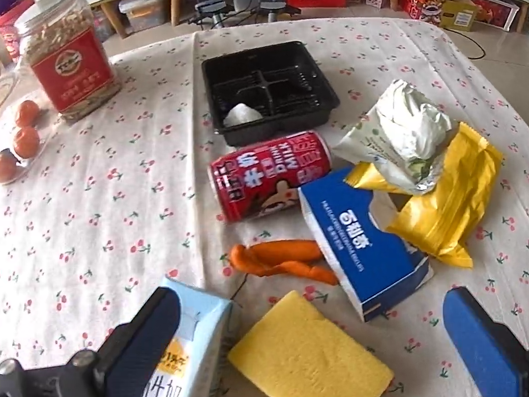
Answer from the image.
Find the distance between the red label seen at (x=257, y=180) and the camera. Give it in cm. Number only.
20.8

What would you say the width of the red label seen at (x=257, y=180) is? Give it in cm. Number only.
5.0

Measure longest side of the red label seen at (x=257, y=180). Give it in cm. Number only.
8.1

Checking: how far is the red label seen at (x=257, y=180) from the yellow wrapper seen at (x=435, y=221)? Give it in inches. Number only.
5.3

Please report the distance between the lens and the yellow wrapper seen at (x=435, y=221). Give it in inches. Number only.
8.8

